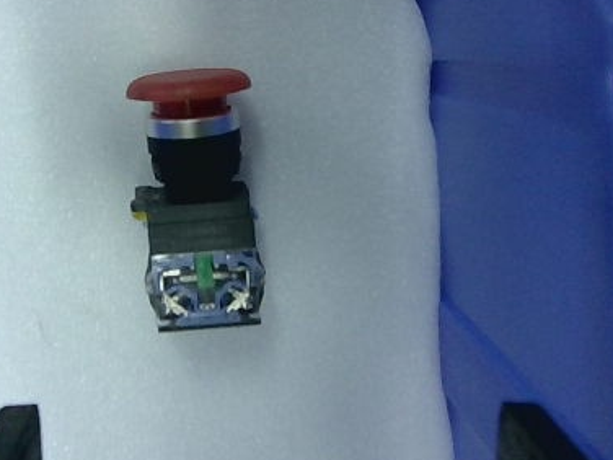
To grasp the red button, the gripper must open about 14 mm.
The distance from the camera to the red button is 220 mm.
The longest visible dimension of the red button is 35 mm.
